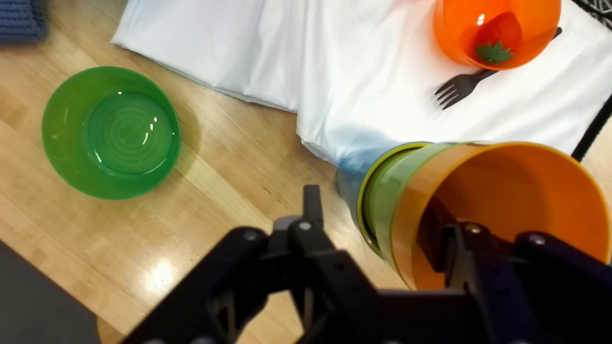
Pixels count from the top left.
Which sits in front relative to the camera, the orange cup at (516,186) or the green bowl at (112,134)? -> the orange cup
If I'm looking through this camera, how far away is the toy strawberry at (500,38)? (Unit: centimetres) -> 34.1 centimetres
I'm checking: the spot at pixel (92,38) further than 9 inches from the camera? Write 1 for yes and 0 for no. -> 1
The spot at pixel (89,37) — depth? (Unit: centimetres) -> 35.1 centimetres
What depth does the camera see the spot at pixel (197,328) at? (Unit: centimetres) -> 7.9 centimetres
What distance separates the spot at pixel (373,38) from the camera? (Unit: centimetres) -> 37.0 centimetres
